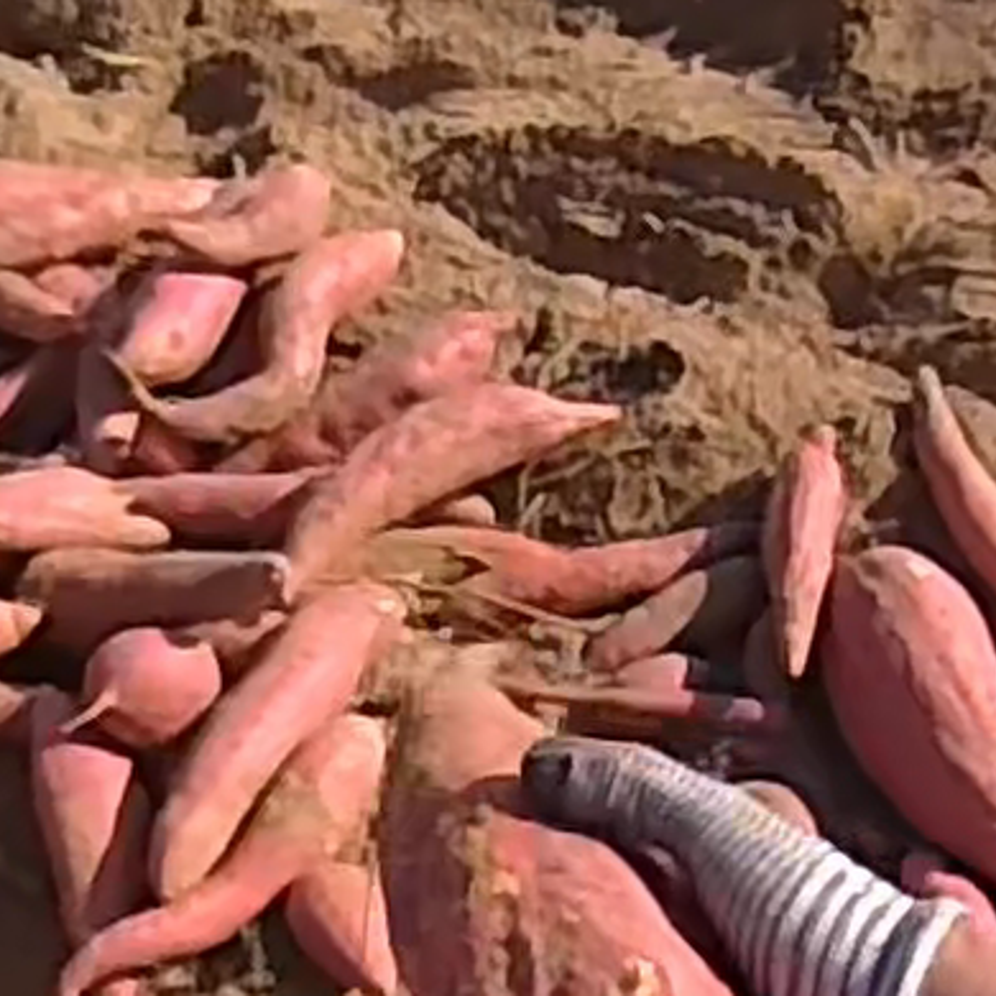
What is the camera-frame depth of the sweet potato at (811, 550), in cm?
115.0
